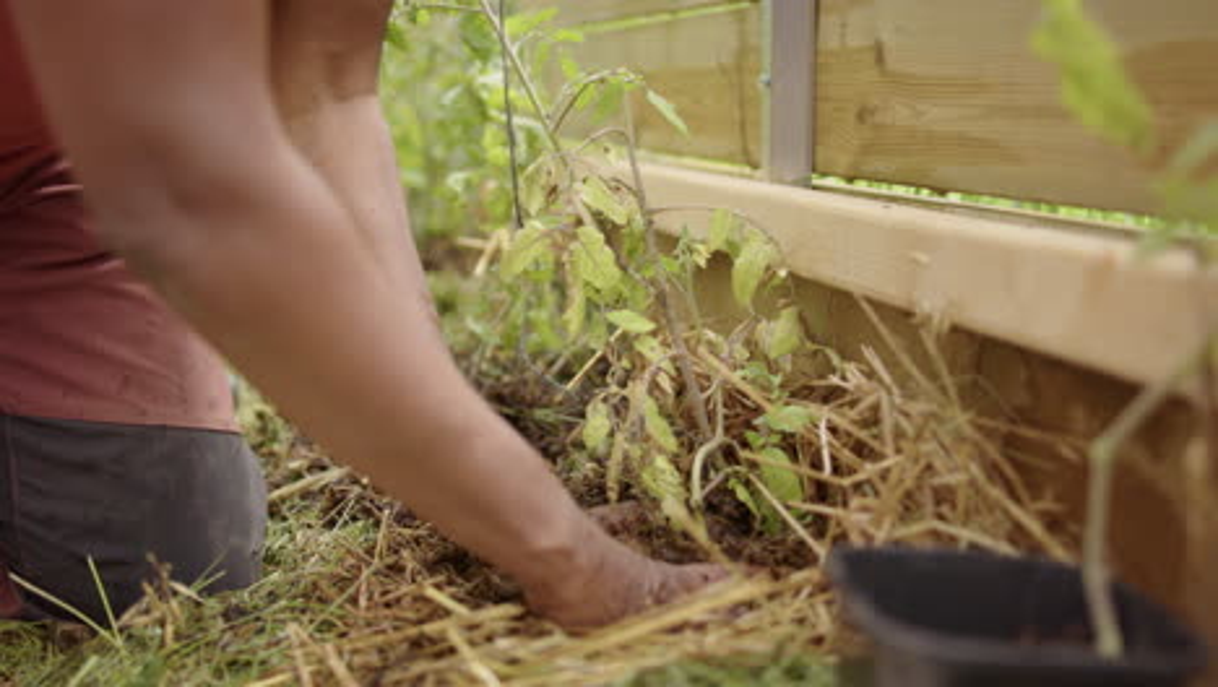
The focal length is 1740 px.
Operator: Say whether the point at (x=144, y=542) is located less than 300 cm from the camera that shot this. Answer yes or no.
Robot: Yes
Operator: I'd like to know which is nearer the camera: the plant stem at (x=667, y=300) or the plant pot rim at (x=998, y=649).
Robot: The plant pot rim
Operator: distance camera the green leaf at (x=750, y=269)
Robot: 123 cm
